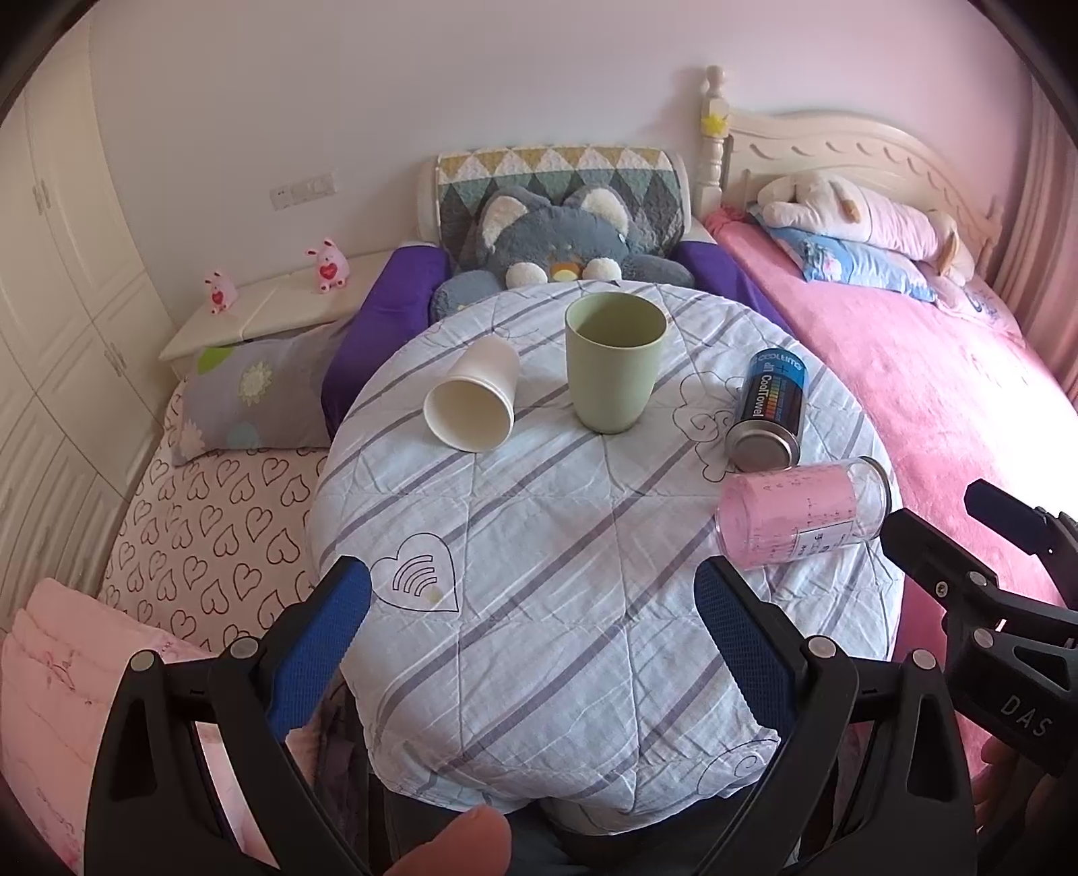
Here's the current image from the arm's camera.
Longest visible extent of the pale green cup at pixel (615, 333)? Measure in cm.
I make the pale green cup at pixel (615, 333) about 11.9 centimeters.

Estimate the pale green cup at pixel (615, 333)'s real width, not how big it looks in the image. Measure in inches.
It measures about 2.8 inches.

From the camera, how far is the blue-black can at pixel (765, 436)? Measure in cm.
The blue-black can at pixel (765, 436) sits about 27.9 centimeters away.

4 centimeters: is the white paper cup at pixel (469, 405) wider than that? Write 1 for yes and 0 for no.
1

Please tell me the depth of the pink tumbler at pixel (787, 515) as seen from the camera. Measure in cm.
22.6 centimeters from the camera.

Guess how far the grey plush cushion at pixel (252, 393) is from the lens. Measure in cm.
Depth: 91.9 centimeters.

